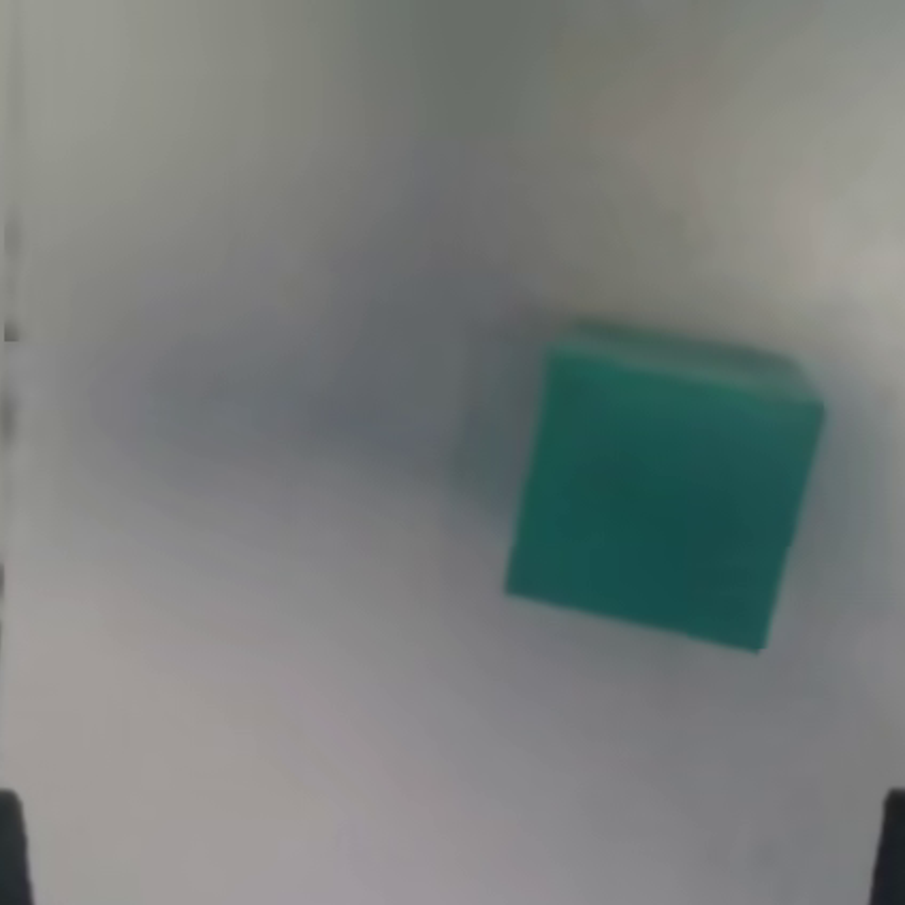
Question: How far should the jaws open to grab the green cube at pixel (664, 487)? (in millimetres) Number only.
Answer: 39

